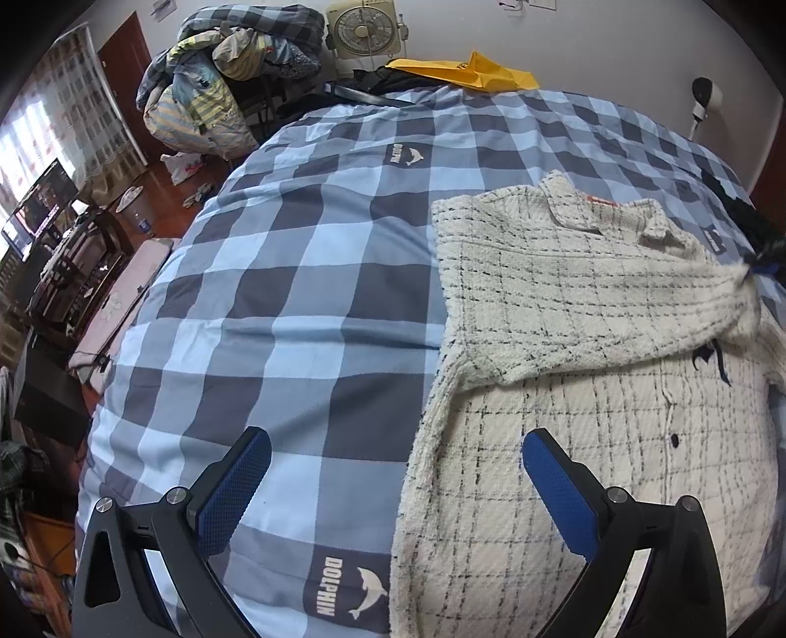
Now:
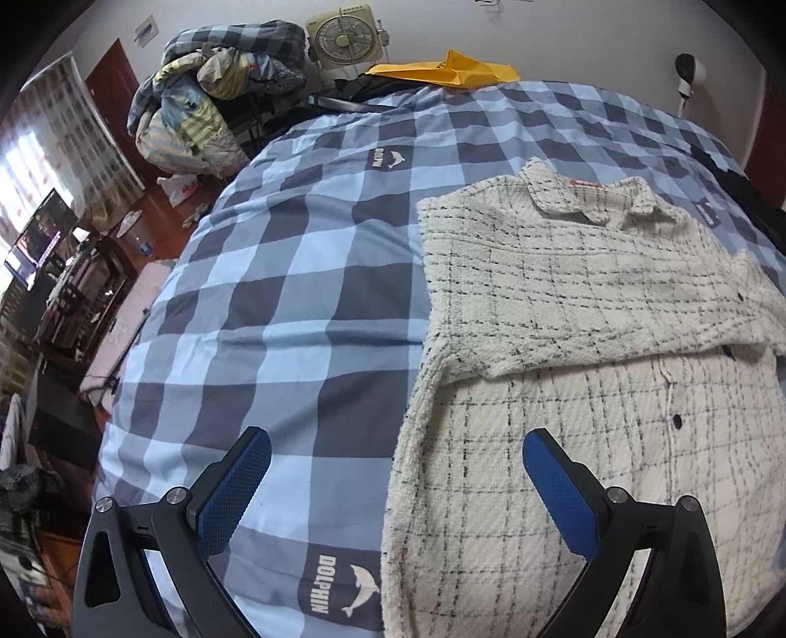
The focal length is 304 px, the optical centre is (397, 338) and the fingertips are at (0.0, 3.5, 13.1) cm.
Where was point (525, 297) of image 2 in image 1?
[535, 305]
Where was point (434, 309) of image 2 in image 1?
[449, 315]
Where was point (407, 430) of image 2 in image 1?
[422, 437]
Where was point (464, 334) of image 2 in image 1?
[480, 341]
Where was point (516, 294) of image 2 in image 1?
[526, 301]
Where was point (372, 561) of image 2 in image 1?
[380, 564]
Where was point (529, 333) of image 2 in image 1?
[541, 340]
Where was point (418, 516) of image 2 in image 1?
[430, 521]
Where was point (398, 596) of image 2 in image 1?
[406, 599]
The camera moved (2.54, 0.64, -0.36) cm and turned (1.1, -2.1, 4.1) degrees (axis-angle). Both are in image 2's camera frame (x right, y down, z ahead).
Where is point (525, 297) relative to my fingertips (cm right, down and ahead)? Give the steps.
In image 1: (535, 305)
Lens distortion: too large to triangulate
Estimated depth: about 26.1 cm
Right of the camera: about 11.8 cm
Down from the camera: about -3.8 cm
From the fingertips = (right, down, depth) - fingertips = (11.8, -3.8, 26.1) - (0.0, 3.5, 13.1) = (11.8, -7.3, 13.0) cm
Is that point where the fingertips would close? no
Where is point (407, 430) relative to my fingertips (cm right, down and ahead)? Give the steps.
In image 1: (422, 437)
Lens distortion: small
With the camera's turn undone = (422, 437) rotated by (-1.1, 2.1, -4.1) degrees = (441, 441)
Disparity in x = 441 - 407 = 34 px
Pixels from centre = 441 - 397 = 44 px
Depth = (focal length * move right - pixels from centre * move ahead) / disparity = (304 * 2.54 - 44 * (-0.36)) / 34 = (772.16 - (-15.84)) / 34 = 788 / 34 = 23.2 cm
Right of the camera: about 0.7 cm
Down from the camera: about 7.2 cm
From the fingertips = (right, down, depth) - fingertips = (0.7, 7.2, 23.2) - (0.0, 3.5, 13.1) = (0.7, 3.7, 10.1) cm
Is that point where the fingertips would close? no
